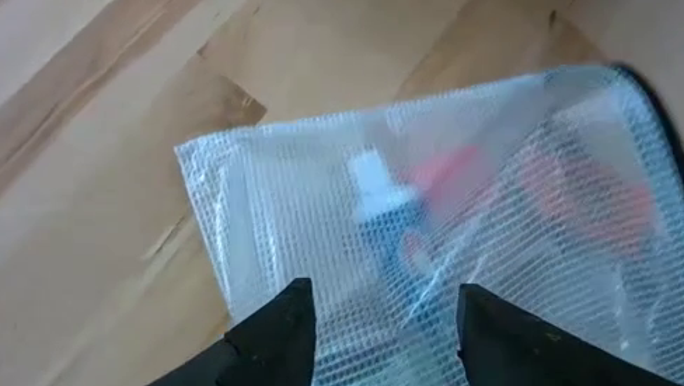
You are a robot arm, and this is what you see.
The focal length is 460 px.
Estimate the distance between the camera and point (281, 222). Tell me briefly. The range from the camera to point (281, 222) is 7.7 inches.
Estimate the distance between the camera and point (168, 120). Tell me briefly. The range from the camera to point (168, 120) is 8.8 inches.
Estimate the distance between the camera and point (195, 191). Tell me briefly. The range from the camera to point (195, 191) is 8.2 inches.
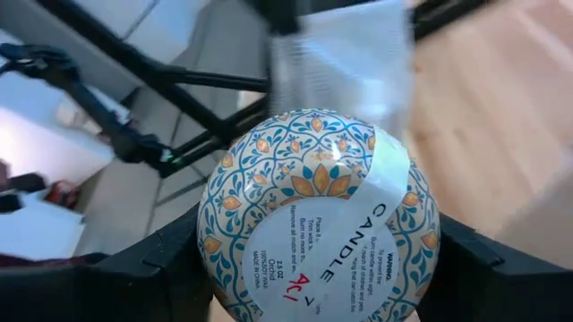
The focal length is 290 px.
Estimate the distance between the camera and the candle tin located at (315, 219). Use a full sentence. The range from the camera to the candle tin located at (315, 219) is 2.6 inches.
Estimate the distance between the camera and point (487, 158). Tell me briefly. The range from the camera to point (487, 158) is 13.6 inches.
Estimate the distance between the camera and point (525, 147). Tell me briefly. The range from the camera to point (525, 147) is 12.8 inches.
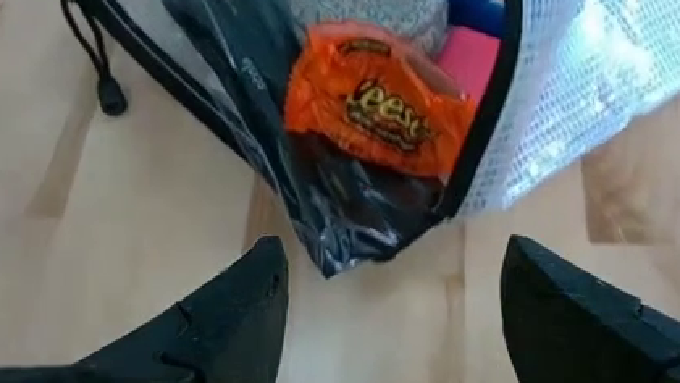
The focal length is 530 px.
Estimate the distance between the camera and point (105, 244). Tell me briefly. The range from the camera to point (105, 244) is 9.4 inches.
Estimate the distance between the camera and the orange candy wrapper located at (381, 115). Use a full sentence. The range from the camera to the orange candy wrapper located at (381, 115) is 7.2 inches.
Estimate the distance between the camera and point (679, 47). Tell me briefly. The range from the camera to point (679, 47) is 8.7 inches.
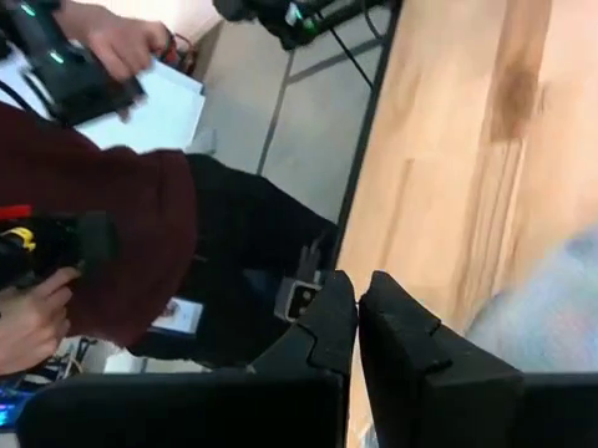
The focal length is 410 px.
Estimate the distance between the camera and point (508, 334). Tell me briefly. The range from the camera to point (508, 334) is 11.3 inches.
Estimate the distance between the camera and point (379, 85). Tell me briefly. The range from the camera to point (379, 85) is 20.5 inches.
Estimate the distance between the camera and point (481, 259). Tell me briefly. The range from the camera to point (481, 259) is 13.1 inches.
